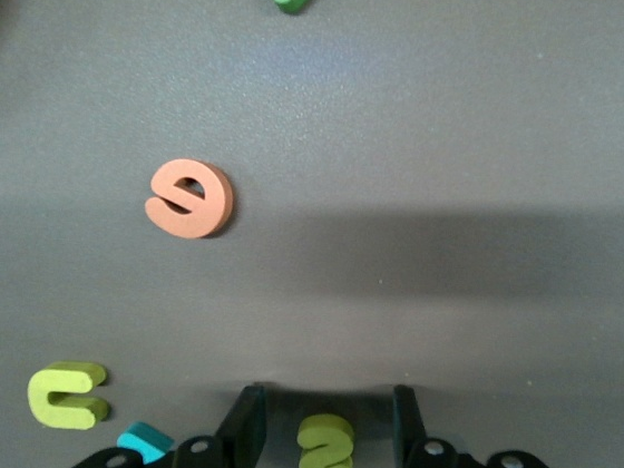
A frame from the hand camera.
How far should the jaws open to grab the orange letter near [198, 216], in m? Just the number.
0.026

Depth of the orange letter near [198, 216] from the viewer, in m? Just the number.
0.140

